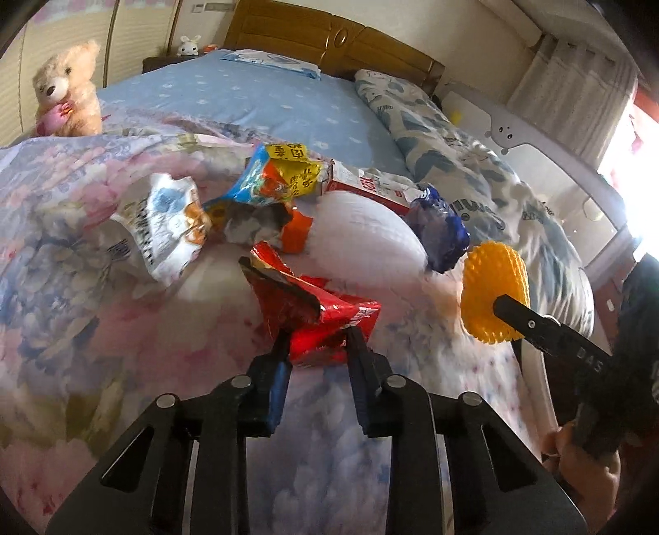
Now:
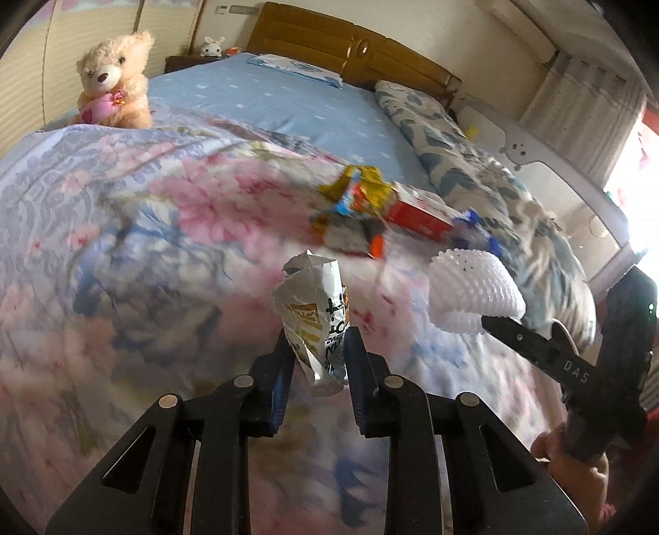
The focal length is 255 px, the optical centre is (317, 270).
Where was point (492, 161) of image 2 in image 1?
[477, 145]
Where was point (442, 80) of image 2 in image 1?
[425, 67]
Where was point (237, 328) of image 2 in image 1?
[108, 340]
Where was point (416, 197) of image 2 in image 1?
[360, 176]
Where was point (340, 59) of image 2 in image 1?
[318, 49]
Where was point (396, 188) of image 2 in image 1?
[332, 166]
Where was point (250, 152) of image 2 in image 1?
[177, 146]
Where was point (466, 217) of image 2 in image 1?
[427, 196]
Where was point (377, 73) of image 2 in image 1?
[357, 62]
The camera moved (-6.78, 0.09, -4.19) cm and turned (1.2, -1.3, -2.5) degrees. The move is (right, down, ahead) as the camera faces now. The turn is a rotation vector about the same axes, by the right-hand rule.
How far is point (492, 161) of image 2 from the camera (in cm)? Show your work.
In image 1: (477, 145)
Lens distortion: too large to triangulate
Estimated depth ≈ 91.4 cm
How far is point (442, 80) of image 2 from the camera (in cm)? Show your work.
In image 1: (425, 67)
Lens distortion: too large to triangulate
Estimated depth ≈ 152.1 cm
